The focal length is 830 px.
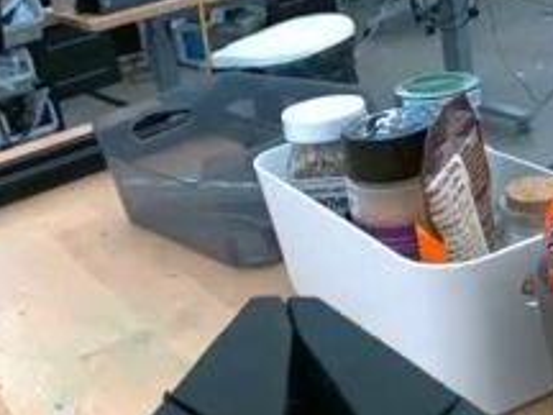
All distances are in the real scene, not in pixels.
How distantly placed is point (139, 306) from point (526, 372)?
0.686 feet

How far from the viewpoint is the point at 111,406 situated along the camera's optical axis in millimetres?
383

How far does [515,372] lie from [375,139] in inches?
4.59

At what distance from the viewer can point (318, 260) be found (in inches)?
16.45

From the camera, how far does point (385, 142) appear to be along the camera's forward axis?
1.219 ft

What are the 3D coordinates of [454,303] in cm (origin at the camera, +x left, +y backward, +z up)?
(-7.1, -34.3, -3.9)

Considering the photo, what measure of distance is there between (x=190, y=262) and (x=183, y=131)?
0.129m

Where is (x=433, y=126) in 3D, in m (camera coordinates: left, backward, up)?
(-0.068, -0.369, 0.035)

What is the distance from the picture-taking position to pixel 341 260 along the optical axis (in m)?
0.389

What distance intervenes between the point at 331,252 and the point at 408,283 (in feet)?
0.197

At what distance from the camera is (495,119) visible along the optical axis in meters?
2.928

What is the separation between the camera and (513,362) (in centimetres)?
36.4

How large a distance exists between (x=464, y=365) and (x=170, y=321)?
160 mm

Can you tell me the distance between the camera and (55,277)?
511 mm

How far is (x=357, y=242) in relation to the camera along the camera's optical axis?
14.36 inches

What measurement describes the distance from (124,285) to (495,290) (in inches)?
9.01

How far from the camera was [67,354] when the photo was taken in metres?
0.426

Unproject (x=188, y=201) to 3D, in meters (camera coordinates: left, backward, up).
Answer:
(0.059, -0.538, 0.004)
